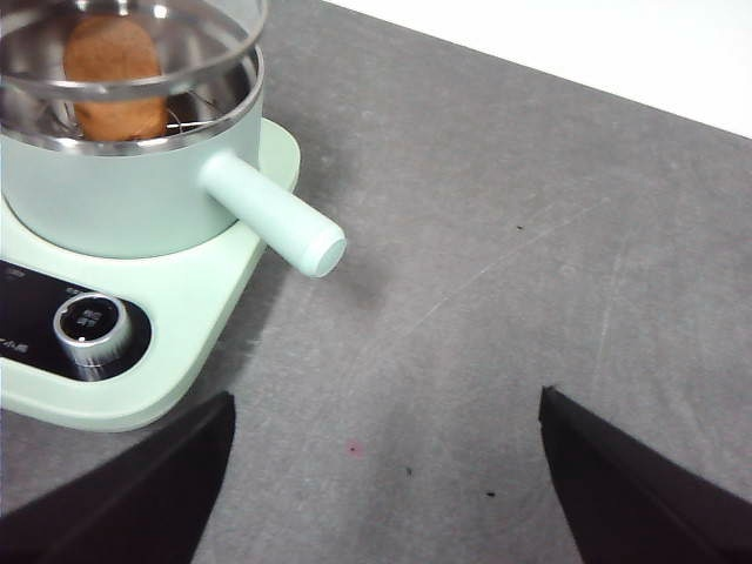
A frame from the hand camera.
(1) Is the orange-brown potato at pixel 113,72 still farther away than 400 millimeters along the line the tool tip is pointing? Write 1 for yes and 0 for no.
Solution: 0
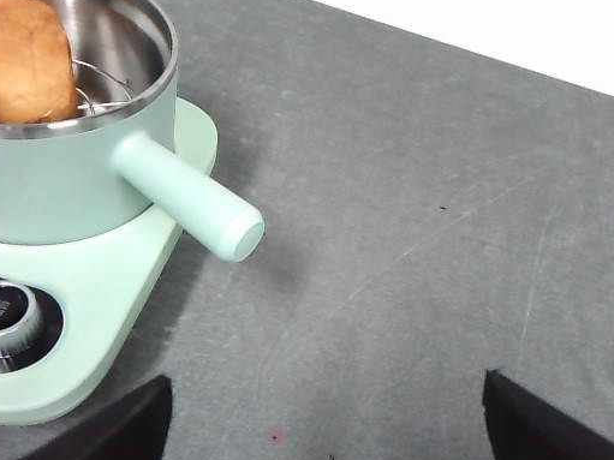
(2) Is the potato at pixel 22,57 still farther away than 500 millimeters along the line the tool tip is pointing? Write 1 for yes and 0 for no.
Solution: 0
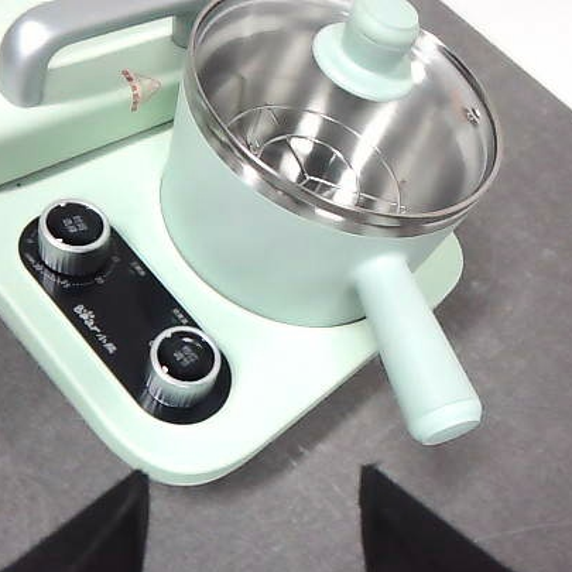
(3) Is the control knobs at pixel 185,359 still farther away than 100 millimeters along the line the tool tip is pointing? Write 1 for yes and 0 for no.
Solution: 1
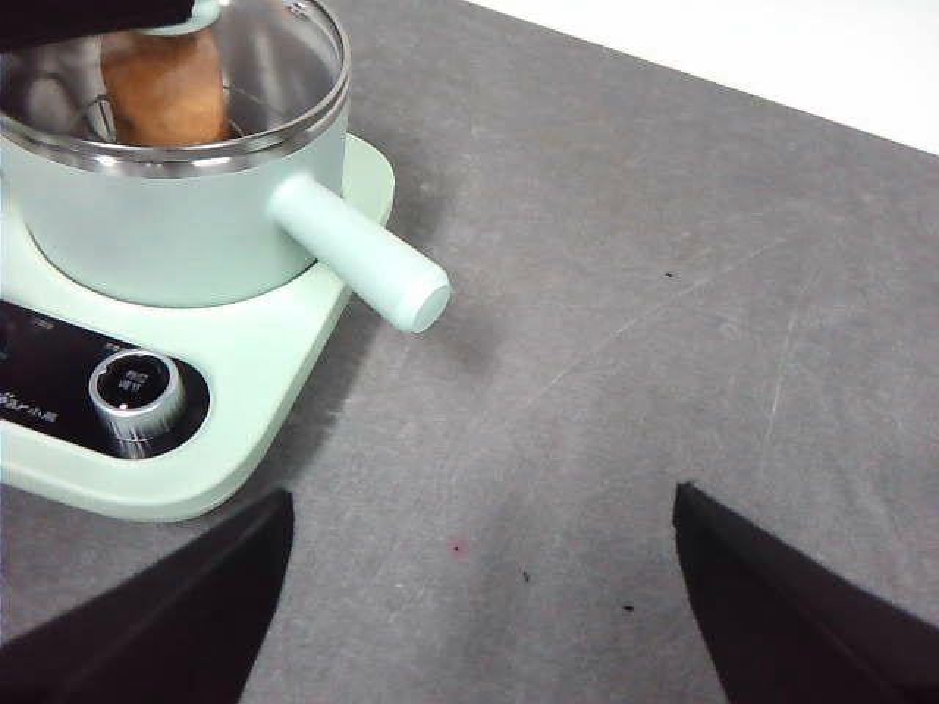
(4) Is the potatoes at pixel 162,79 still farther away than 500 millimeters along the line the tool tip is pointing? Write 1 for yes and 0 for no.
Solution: 0
